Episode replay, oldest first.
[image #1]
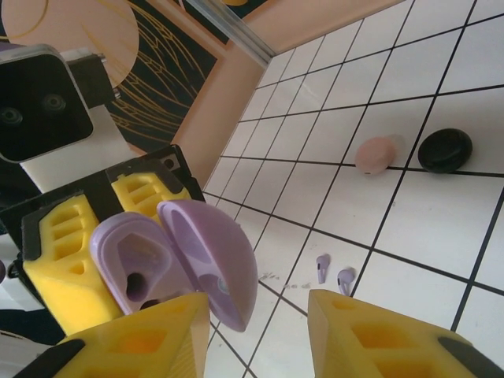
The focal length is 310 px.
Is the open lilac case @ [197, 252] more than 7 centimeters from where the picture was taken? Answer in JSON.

{"value": true}

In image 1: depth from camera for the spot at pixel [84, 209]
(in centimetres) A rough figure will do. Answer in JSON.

{"value_cm": 13}

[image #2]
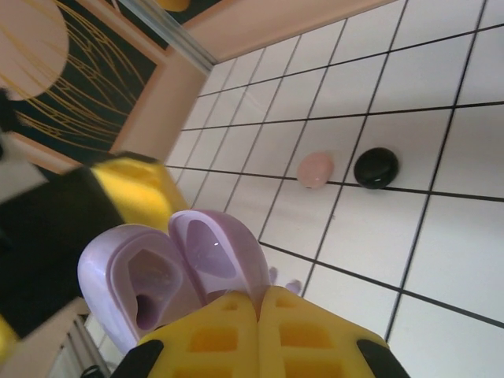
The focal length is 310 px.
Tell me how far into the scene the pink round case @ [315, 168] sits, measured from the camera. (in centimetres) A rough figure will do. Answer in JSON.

{"value_cm": 40}

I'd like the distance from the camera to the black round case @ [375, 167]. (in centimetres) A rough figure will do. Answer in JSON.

{"value_cm": 34}

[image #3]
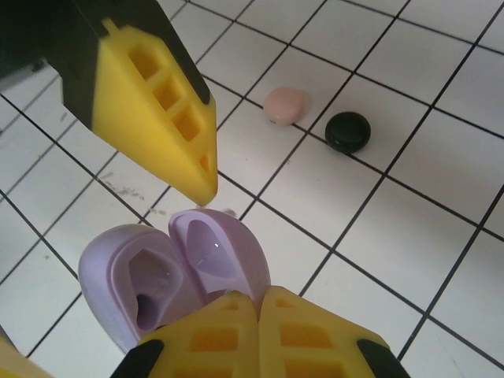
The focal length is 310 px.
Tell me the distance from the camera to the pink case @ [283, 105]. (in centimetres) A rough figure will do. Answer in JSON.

{"value_cm": 37}

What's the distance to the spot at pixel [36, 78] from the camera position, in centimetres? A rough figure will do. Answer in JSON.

{"value_cm": 51}

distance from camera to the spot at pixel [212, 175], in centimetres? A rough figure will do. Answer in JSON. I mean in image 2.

{"value_cm": 59}

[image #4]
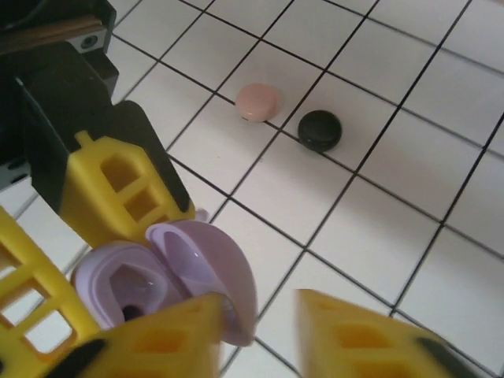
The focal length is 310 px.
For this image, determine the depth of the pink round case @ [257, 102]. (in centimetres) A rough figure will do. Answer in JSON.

{"value_cm": 36}

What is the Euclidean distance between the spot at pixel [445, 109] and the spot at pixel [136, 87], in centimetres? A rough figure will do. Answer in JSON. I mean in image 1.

{"value_cm": 64}

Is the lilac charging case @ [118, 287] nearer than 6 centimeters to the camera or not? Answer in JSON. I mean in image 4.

{"value": false}

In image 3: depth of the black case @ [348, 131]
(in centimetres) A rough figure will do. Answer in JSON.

{"value_cm": 34}

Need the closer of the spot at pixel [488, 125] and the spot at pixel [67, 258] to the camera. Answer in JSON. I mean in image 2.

{"value": "spot at pixel [67, 258]"}

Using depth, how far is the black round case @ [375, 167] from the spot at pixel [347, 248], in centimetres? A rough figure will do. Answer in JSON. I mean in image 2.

{"value_cm": 9}

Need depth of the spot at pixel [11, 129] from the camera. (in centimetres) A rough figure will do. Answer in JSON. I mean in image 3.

{"value_cm": 48}

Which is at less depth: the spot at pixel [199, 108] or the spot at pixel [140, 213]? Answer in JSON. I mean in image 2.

{"value": "spot at pixel [140, 213]"}

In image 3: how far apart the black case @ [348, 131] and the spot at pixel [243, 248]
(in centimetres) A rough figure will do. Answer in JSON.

{"value_cm": 29}

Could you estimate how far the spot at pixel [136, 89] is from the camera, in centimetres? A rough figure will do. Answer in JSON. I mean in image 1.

{"value_cm": 74}

